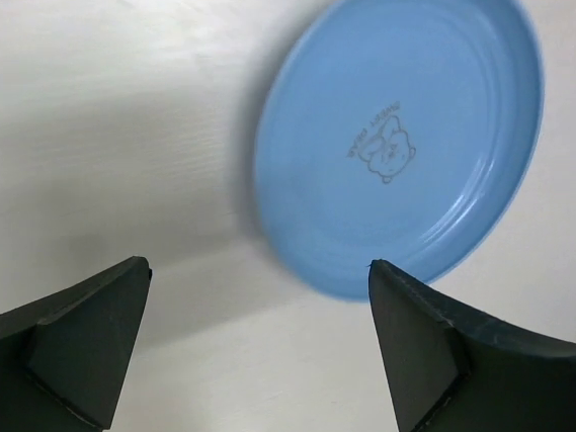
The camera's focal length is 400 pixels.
What's the camera's distance to the point at (153, 322)? Use mm. Use a full sentence.

The range from the camera to the point at (153, 322) is 242mm.

camera to the point at (189, 118) distance pls
Use mm. Use a full sentence.

The distance between the lens and the point at (189, 118) is 203mm.

Does the point at (537, 230) appear closer to the camera than the point at (50, 337) in this picture? Reply YES or NO.

NO.

Who is nearer to the camera, the point at (397, 93) or the point at (263, 396)? Use a full sentence.

Of the point at (397, 93) and the point at (263, 396), the shallower in depth is the point at (397, 93).

How much distance separates the camera from the point at (31, 130)? Use mm. Use a full sentence.

The point at (31, 130) appears at a camera distance of 176mm.

